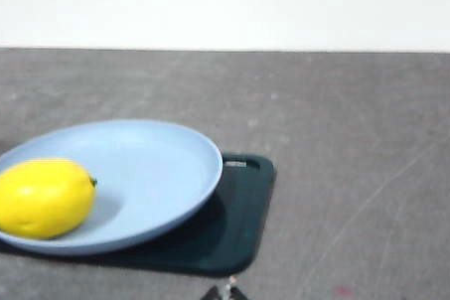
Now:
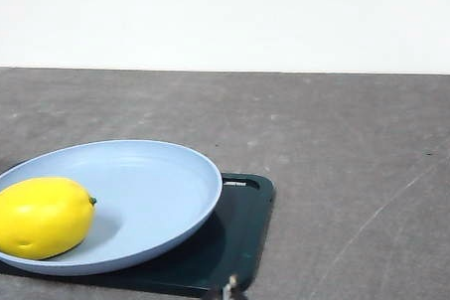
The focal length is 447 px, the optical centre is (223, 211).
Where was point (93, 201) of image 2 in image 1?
[94, 182]
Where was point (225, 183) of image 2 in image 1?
[225, 163]
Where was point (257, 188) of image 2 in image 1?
[258, 168]
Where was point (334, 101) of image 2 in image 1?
[335, 80]
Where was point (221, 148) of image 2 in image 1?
[221, 128]
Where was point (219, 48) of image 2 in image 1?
[218, 26]
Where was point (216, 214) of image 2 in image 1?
[216, 193]
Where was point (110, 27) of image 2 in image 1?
[108, 5]
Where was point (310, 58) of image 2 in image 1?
[311, 36]
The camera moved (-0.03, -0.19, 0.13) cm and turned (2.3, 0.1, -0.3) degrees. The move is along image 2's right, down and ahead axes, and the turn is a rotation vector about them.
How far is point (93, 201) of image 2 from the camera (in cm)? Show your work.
Same point in image 1: (94, 182)
Lens distortion: small
Corrected for the turn = (94, 182) rotated by (-2.3, -0.1, 0.3) degrees = (93, 199)
Shift in y = 199 - 201 = -2 px, too small to triangulate
Depth by eye ~ 33.4 cm
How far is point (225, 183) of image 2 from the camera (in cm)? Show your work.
Same point in image 1: (225, 163)
Lens distortion: small
Corrected for the turn = (225, 163) rotated by (-2.3, -0.1, 0.3) degrees = (224, 181)
Shift in y = 181 - 183 = -2 px, too small to triangulate
Depth by eye ~ 42.3 cm
